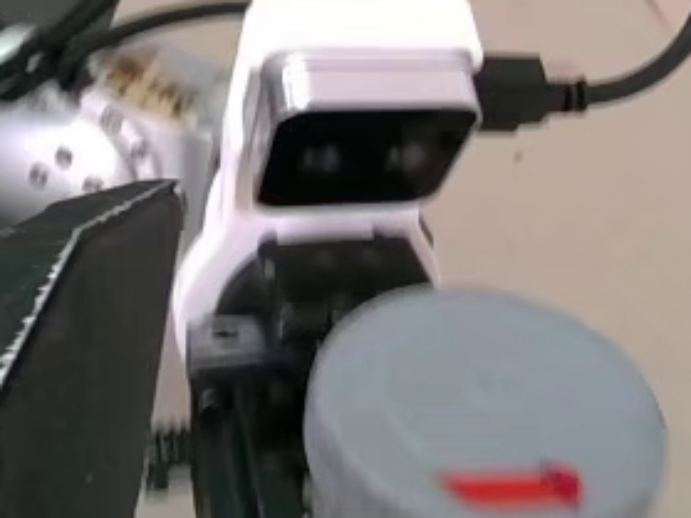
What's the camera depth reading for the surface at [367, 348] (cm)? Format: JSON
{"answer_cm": 15.8}

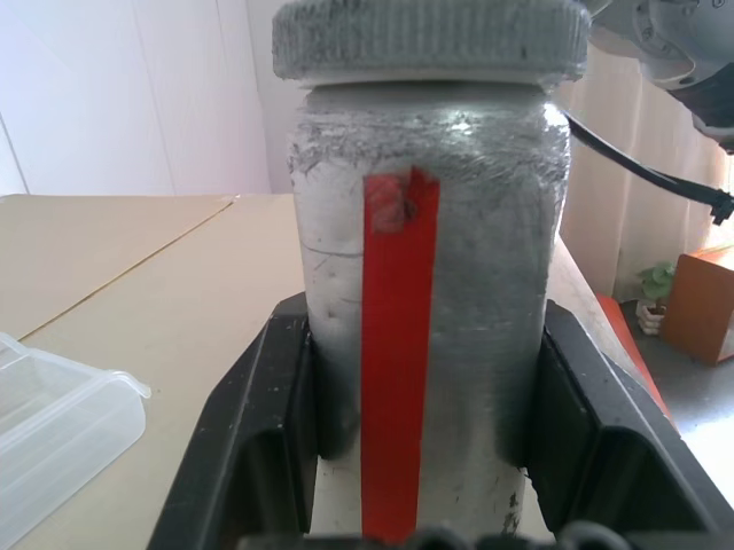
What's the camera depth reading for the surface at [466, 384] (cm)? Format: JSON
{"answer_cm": 6.6}

